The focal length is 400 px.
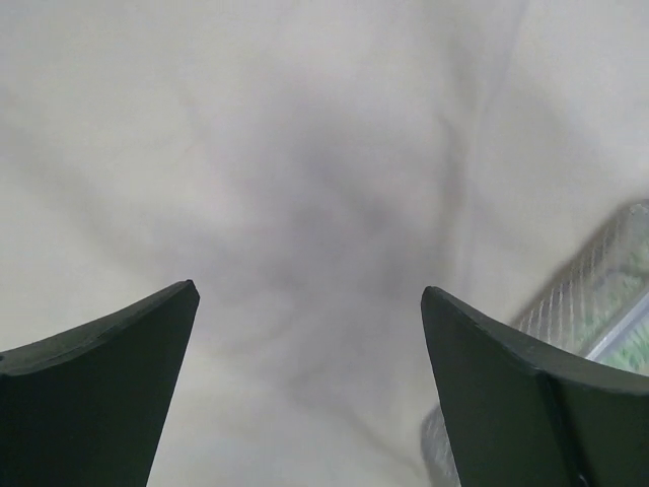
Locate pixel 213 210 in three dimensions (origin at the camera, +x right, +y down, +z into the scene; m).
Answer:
(-0.064, -0.021, 0.231)

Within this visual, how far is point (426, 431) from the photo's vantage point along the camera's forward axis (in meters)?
0.278

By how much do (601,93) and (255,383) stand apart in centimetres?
28.1

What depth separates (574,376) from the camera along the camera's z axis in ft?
0.223

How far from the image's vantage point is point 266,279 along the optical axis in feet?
0.798

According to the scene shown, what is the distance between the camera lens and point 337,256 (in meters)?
0.244

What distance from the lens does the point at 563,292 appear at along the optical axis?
0.867 ft

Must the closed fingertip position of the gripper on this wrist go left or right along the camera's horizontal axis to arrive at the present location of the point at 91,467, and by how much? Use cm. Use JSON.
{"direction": "left", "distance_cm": 4.5}

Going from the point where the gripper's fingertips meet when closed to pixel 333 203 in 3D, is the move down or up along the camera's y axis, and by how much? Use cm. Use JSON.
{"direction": "up", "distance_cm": 4.3}

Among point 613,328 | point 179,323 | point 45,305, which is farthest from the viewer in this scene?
point 613,328

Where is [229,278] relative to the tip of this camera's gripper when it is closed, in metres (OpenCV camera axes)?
(-0.051, 0.002, 0.092)

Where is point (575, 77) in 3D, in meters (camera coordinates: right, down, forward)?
(0.151, -0.101, 0.235)

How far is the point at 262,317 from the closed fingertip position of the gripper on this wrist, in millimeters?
108

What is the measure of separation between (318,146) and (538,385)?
184 mm

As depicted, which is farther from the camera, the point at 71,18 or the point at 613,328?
the point at 613,328

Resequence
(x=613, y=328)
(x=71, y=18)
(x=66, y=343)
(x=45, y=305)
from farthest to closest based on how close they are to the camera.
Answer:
(x=613, y=328)
(x=45, y=305)
(x=71, y=18)
(x=66, y=343)

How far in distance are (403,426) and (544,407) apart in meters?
0.231

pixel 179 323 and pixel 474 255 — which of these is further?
pixel 474 255

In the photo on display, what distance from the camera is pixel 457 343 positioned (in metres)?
0.111

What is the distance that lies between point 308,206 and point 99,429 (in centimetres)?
16.6

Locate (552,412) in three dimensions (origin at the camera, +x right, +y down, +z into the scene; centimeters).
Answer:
(3.8, 2.8, 6.5)

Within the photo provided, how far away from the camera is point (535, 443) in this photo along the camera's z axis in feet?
0.230

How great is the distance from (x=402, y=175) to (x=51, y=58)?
0.660ft

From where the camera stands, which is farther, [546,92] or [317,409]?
[317,409]

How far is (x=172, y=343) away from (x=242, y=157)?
128 millimetres

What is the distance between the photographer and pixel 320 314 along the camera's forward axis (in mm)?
252

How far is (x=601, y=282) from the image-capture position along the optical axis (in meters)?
0.265
